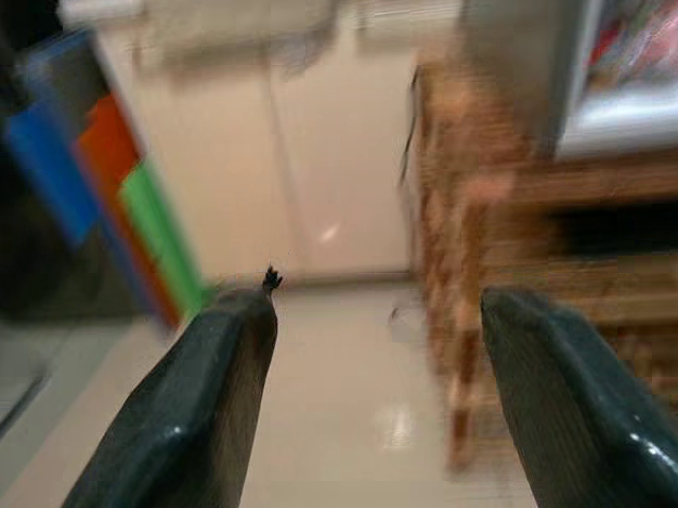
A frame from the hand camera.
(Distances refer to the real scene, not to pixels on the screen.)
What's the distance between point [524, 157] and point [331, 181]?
~53.6 centimeters.

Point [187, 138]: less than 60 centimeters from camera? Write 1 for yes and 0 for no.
0

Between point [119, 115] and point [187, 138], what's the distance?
~15.4 centimeters.

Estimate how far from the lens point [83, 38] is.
~81.7 centimeters.

